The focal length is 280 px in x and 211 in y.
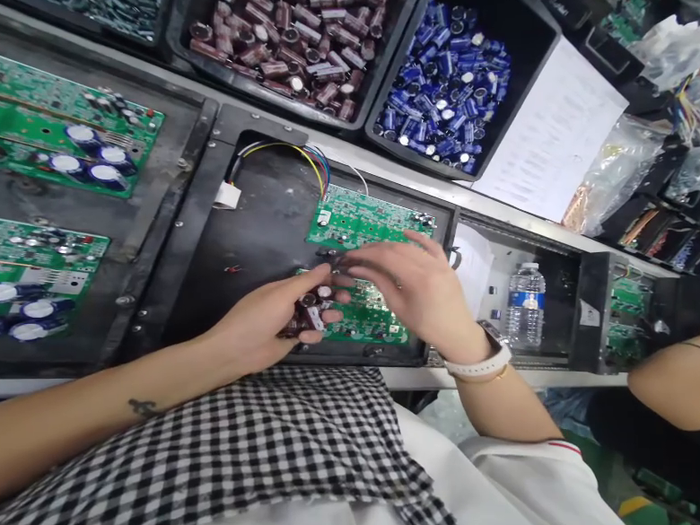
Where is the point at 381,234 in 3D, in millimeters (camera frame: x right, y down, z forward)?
(40, -47, 350)

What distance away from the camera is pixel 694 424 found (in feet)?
1.248

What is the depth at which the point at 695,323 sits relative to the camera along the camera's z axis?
53.7 centimetres

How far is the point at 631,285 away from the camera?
583mm

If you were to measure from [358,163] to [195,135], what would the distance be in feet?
0.556

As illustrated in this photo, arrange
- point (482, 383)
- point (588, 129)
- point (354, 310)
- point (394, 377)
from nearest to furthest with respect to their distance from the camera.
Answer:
point (482, 383) < point (354, 310) < point (394, 377) < point (588, 129)

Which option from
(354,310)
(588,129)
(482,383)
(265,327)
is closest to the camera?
(265,327)

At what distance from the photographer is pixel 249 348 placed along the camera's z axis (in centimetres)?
20.5

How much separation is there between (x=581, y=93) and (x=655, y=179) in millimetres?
268

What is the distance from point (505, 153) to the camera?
0.453m

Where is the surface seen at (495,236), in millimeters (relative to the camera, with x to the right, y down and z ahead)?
(313, -72, 578)

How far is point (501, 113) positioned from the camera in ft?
1.183

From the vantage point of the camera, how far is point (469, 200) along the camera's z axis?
404mm

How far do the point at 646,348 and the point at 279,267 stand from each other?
835mm

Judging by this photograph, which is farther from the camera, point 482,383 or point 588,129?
point 588,129

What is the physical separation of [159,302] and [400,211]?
0.281 meters

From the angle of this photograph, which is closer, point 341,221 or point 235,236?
point 235,236

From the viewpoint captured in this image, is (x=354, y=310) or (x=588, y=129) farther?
(x=588, y=129)

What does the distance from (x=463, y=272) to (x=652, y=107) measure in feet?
1.632

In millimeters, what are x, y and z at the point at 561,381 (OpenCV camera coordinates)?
(379, 284, 465)

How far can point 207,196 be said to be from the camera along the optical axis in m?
0.245

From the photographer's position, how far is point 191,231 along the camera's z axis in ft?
0.782

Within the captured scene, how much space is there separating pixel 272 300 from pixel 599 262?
59.7cm
